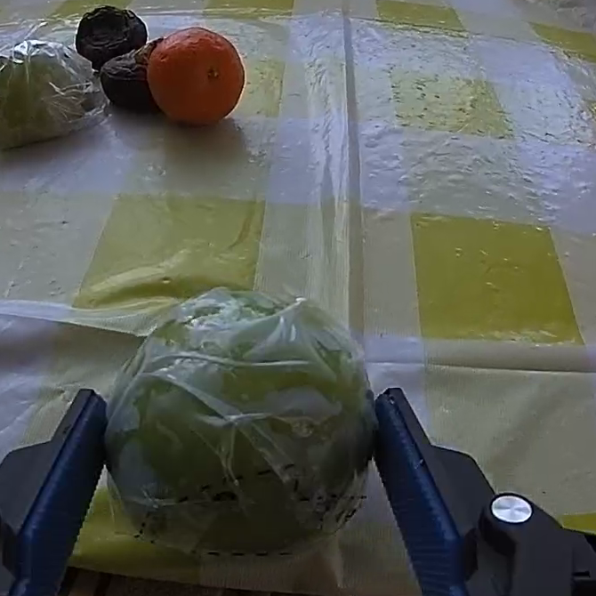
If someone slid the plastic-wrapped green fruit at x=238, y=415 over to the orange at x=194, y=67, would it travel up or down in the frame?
up
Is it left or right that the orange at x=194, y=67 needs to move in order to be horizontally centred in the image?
right
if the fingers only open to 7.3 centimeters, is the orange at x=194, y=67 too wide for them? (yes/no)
no
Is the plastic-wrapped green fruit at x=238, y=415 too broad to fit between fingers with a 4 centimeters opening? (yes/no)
yes
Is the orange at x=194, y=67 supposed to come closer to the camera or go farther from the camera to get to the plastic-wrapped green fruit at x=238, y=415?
closer
